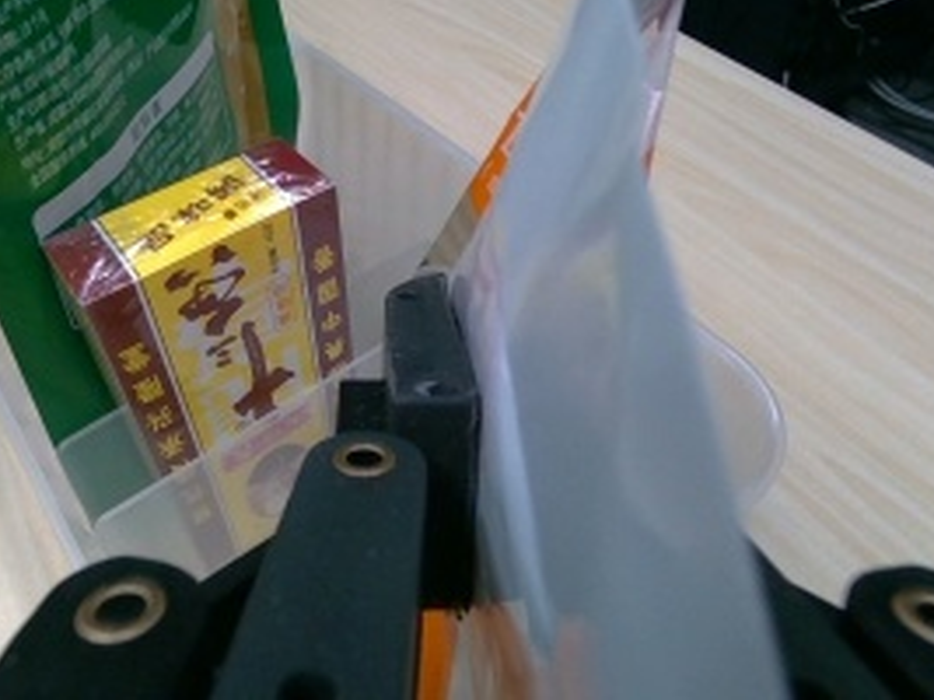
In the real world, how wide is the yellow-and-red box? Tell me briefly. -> Approximately 2.2 inches.
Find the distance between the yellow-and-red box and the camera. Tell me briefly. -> Close to 6.0 inches.
